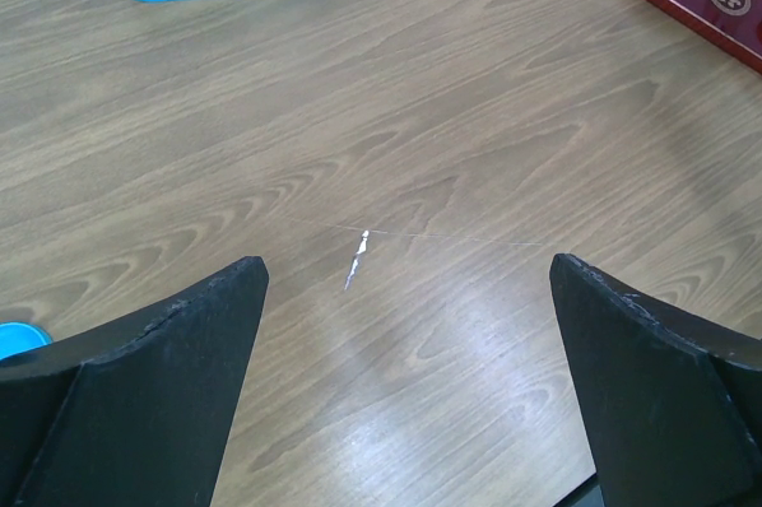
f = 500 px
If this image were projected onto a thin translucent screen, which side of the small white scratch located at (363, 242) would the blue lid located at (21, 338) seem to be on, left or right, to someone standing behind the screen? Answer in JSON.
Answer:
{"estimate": "right"}
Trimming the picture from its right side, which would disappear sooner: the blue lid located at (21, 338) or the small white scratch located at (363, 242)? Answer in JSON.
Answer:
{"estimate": "the small white scratch"}
